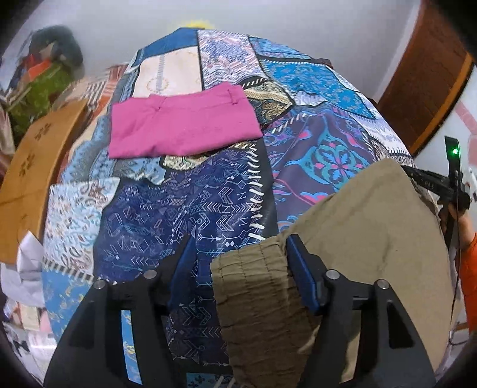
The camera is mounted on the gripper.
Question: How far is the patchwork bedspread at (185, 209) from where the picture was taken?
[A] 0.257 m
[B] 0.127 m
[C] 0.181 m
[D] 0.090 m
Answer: C

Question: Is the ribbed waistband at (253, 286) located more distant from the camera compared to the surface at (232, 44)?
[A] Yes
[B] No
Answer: B

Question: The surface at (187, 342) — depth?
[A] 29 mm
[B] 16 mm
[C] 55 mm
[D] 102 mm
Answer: D

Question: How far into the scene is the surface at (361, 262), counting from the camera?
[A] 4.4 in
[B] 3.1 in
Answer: A

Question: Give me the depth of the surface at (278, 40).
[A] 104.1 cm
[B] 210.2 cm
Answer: A

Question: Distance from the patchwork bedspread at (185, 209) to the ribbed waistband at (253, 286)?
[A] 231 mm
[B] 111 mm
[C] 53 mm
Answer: B

